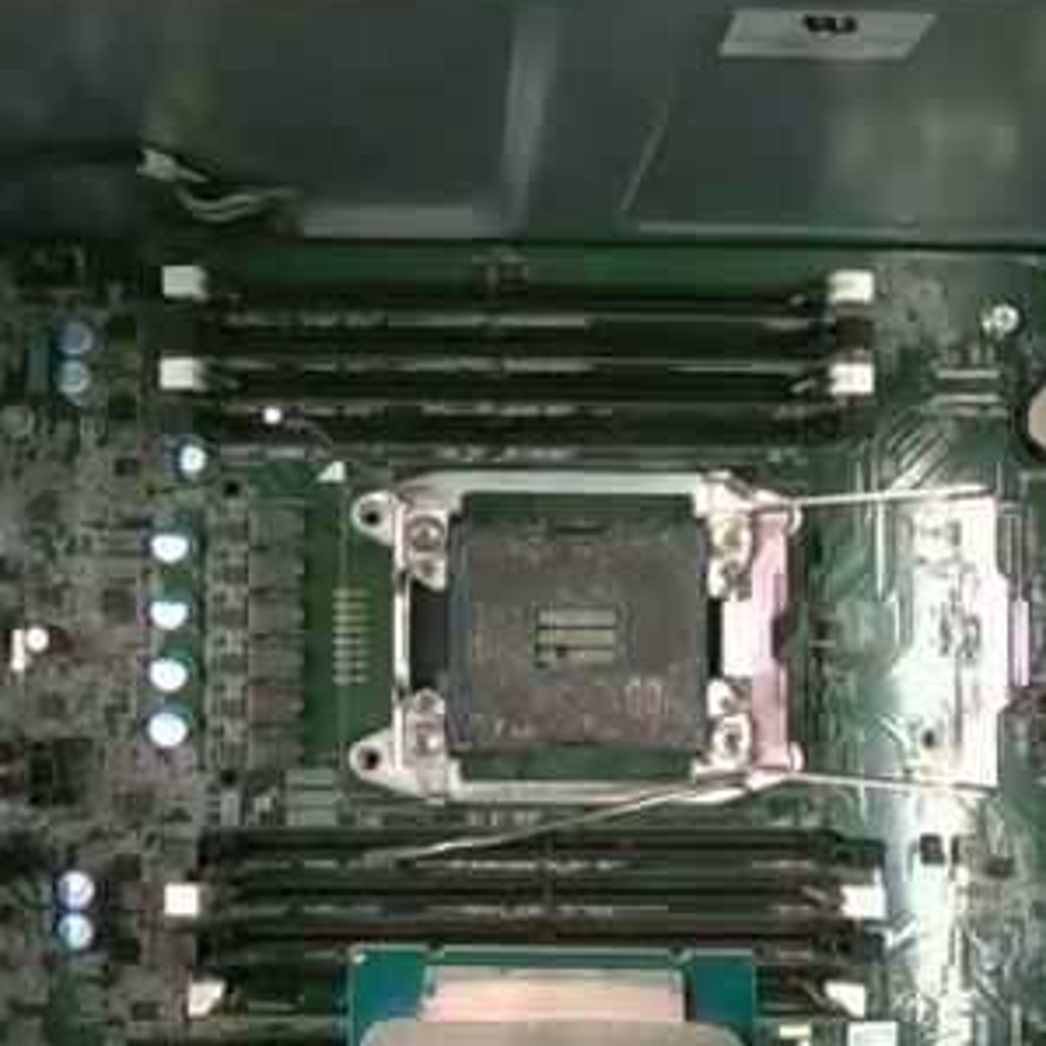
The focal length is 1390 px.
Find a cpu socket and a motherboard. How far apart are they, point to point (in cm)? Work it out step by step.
Cpu socket: at (585, 610), depth ≈ 31.7 cm
Motherboard: at (428, 592), depth ≈ 31.7 cm
Difference across the image ≈ 3.6 cm
Depth difference = 31.7 − 31.7 = 0.0 cm
Straight-line distance = √(difference across the image² + depth difference²) = √(3.6² + 0.0²) = 3.6 cm
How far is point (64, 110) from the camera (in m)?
0.250
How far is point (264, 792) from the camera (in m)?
0.316
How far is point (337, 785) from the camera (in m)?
0.316
